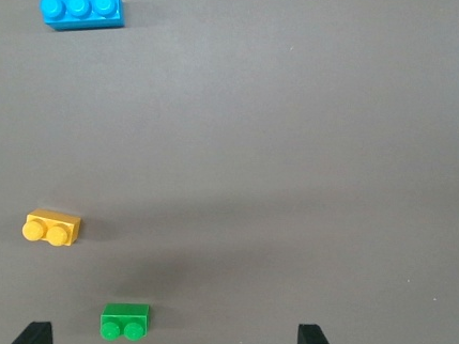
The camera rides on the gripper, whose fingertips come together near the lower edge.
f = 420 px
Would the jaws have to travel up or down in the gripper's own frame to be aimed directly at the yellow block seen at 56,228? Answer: Shift down.
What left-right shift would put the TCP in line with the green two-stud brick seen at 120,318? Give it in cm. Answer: I'd say 10.5 cm to the left.
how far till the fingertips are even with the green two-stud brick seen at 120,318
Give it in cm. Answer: The green two-stud brick seen at 120,318: 39.2 cm.
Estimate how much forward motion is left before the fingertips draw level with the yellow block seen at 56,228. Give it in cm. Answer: 37.0 cm along the approach axis.
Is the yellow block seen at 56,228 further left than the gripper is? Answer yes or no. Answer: yes
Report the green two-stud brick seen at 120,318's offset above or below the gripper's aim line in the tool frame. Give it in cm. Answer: Shift 16.9 cm down.
